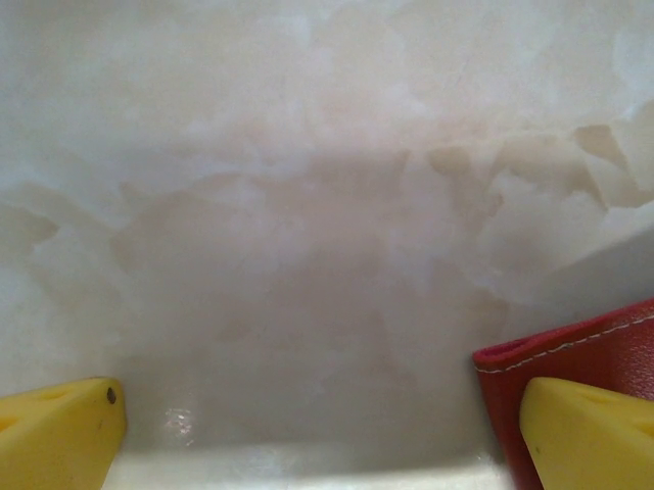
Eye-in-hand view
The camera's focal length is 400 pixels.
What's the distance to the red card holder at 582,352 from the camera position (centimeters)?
The range from the camera to the red card holder at 582,352 is 9.2 cm.
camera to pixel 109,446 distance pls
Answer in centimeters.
The depth of pixel 109,446 is 8.8 cm.
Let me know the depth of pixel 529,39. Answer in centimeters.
From the lens, pixel 529,39 is about 9.2 cm away.
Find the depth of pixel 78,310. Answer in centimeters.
The image puts pixel 78,310 at a depth of 9.1 cm.
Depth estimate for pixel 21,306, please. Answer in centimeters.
Pixel 21,306 sits 9.0 cm from the camera.
